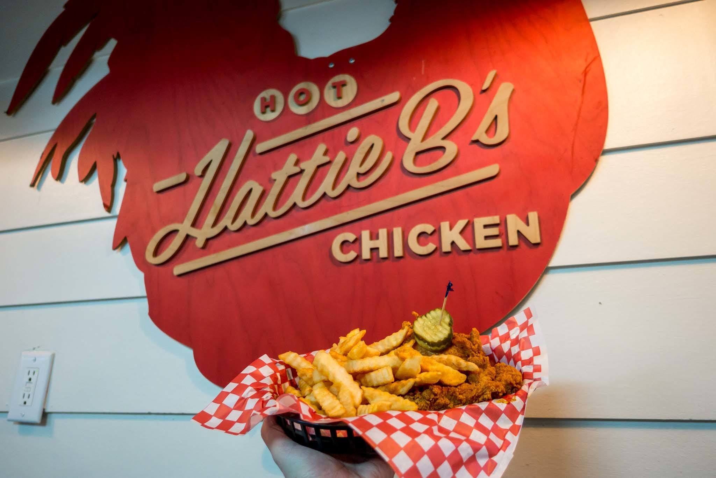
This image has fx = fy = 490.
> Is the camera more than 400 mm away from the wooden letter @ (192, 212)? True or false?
true
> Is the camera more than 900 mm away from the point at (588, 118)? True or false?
false
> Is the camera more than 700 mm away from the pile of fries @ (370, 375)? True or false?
false
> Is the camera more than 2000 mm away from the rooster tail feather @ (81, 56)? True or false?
false
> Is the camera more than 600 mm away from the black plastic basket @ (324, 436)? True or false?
false
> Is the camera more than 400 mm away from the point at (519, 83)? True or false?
true
